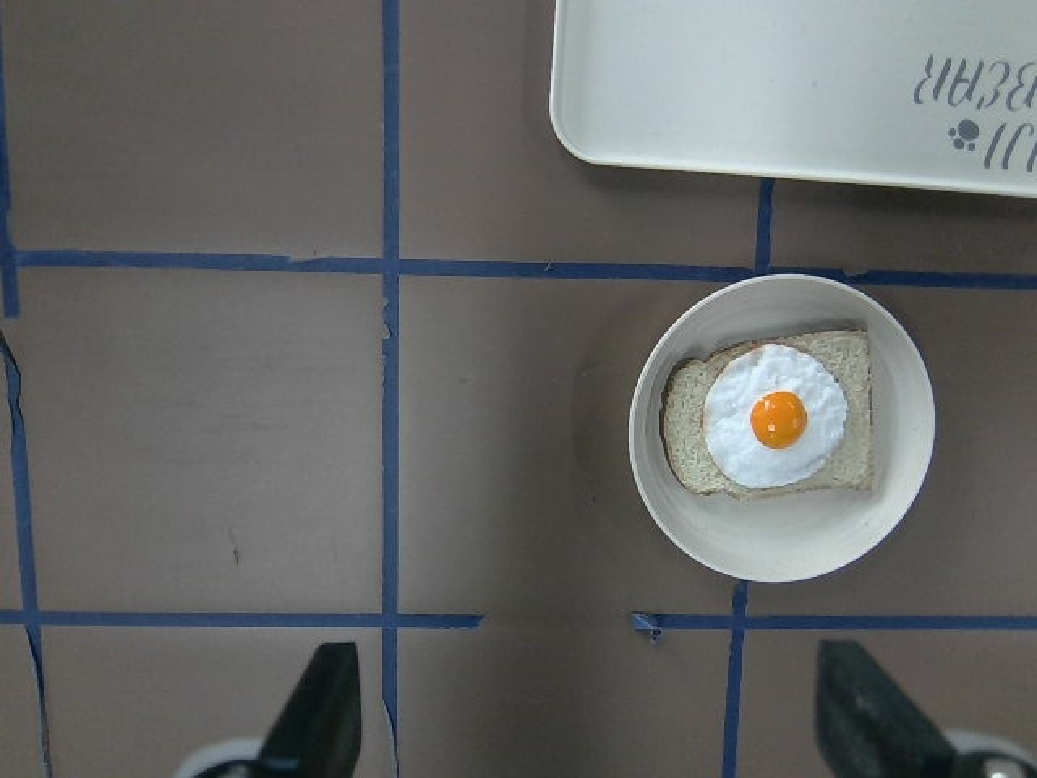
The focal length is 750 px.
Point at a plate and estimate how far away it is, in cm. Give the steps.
Location: (789, 535)
Edge pixels: (781, 274), (781, 581)
Size in pixels = 581 - 274 = 307 px
Actual size ≈ 20.0 cm
Depth = focal length * actual size / size in pixels = 750 * 20.0 / 307 = 48.9 cm
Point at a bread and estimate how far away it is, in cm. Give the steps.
Location: (840, 349)
Edge pixels: (661, 424), (871, 408)
Size in pixels = sqrt((871 - 661)^2 + (424 - 408)^2) = 211 px
Actual size ≈ 13.7 cm
Depth = focal length * actual size / size in pixels = 750 * 13.7 / 211 = 48.7 cm
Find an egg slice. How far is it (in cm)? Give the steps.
Location: (775, 406)
Edge pixels: (721, 470), (824, 366)
Size in pixels = sqrt((824 - 721)^2 + (470 - 366)^2) = 146 px
Actual size ≈ 9.2 cm
Depth = focal length * actual size / size in pixels = 750 * 9.2 / 146 = 47.3 cm
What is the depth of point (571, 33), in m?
0.465
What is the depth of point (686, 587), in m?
0.519
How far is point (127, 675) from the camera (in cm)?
51.0
